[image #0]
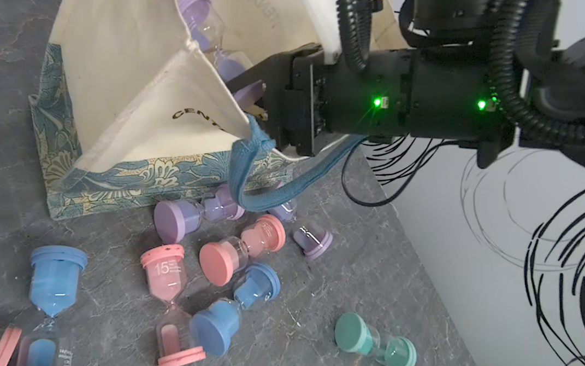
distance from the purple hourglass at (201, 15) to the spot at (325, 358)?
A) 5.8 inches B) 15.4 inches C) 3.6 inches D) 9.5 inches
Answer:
B)
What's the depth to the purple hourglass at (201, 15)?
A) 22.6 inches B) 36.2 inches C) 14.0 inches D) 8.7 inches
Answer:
C)
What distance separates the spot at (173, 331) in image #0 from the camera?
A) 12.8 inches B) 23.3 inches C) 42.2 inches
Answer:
A)
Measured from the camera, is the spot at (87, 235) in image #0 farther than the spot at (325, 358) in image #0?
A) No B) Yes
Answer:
A)
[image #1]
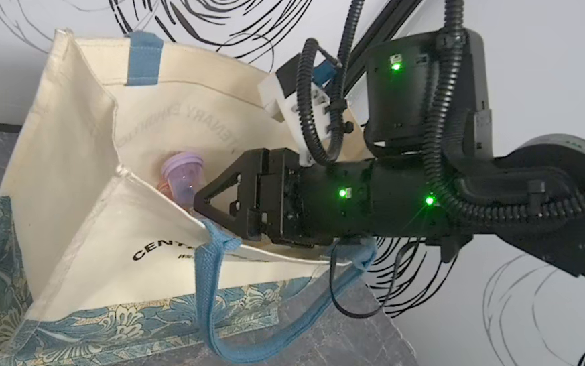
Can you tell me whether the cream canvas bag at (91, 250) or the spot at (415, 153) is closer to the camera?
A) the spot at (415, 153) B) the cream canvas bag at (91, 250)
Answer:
B)
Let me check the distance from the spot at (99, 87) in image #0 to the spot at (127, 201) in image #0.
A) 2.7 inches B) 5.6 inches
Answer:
B)
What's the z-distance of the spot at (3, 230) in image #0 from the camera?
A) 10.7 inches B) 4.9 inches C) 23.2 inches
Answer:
A)
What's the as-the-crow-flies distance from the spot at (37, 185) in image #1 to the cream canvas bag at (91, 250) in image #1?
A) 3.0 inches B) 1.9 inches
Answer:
A)
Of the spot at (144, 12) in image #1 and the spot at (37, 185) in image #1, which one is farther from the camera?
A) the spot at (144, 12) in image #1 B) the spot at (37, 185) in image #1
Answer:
A)
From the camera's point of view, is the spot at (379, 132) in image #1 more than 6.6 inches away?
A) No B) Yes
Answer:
B)
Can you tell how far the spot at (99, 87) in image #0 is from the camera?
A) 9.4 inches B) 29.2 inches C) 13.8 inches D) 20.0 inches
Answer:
A)
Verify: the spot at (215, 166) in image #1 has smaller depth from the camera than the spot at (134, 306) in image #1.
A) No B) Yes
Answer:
A)
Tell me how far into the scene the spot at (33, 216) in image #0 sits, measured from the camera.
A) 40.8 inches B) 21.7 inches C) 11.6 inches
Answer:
C)
